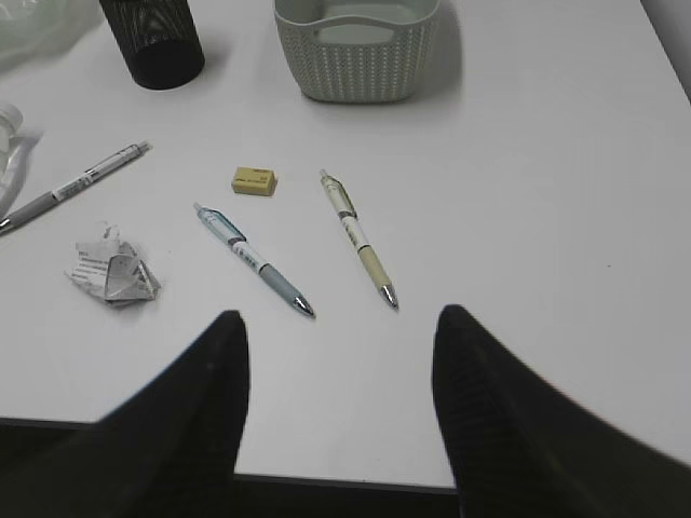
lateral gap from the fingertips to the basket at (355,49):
Right by 1.8 cm.
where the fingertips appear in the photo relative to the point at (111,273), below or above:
Below.
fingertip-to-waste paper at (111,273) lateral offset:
Left by 15.8 cm.
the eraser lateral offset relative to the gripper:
Left by 6.8 cm.
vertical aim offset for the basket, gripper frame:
Up by 3.4 cm.
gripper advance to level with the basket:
37.6 cm.
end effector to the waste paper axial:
23.5 cm.
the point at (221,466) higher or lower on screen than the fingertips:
Lower.
